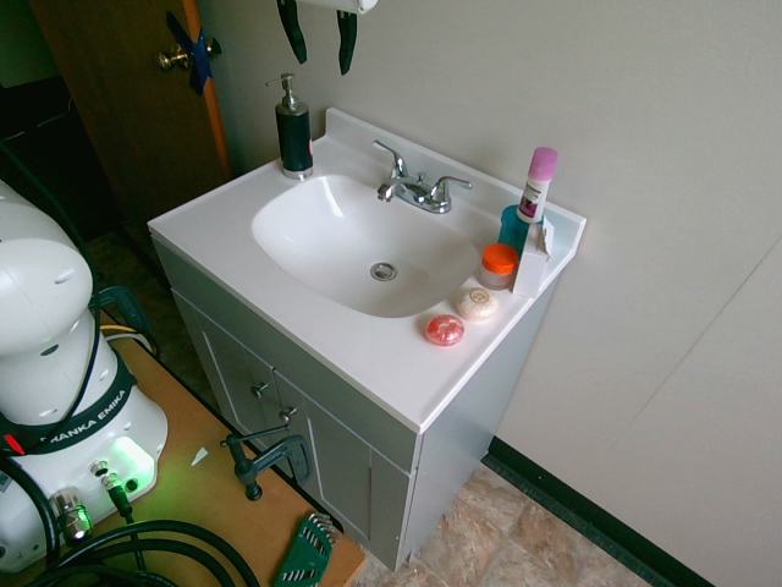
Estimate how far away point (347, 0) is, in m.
0.723
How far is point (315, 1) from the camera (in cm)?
74.8
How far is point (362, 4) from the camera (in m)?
0.714
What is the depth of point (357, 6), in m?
0.721
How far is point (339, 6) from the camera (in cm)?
73.6
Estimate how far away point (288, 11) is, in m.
0.791
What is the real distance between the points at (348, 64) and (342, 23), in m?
0.073
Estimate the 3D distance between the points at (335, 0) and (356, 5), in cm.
3.7
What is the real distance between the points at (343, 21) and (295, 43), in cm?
11.6
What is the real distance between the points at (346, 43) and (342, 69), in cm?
4.3
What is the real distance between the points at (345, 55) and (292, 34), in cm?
10.3
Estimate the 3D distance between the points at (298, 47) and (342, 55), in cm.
8.9
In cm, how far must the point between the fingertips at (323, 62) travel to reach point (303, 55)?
4.0
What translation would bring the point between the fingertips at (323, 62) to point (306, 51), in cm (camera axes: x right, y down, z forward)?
-3.2, -2.4, 1.0
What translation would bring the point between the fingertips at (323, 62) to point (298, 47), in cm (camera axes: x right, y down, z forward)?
-4.0, -2.2, -1.1
